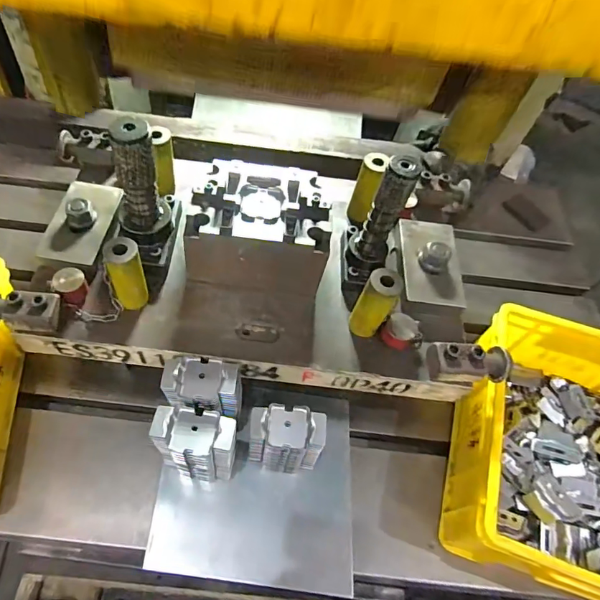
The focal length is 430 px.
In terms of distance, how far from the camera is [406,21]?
0.141 metres

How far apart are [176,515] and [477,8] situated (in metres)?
0.582

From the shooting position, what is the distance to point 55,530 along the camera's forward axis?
49.3cm

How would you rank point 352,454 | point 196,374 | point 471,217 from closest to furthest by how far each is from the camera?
point 196,374 < point 352,454 < point 471,217

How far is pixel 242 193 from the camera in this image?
579 mm

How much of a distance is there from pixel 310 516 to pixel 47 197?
28.11 inches

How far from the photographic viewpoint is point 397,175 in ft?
1.687

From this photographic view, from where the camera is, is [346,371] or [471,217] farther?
[471,217]

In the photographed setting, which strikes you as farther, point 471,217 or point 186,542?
point 471,217

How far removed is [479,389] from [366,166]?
366mm

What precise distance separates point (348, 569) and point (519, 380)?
1.303 feet

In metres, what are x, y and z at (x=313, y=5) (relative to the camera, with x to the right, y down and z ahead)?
(0.003, -0.085, 0.138)

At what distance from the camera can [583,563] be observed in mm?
511

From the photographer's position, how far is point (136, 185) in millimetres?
520

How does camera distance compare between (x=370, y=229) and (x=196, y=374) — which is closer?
(x=196, y=374)

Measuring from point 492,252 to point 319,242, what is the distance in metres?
0.509

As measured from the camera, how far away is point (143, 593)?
578mm

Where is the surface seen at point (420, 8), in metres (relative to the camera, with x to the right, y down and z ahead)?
(0.033, -0.082, 0.139)

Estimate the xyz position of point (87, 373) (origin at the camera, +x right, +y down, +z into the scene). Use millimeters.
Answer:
(-323, 112, 612)

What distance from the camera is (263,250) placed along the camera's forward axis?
1.798 ft

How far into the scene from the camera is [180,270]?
594 millimetres

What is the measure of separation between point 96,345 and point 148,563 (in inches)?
11.23

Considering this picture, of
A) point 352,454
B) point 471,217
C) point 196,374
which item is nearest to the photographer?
point 196,374
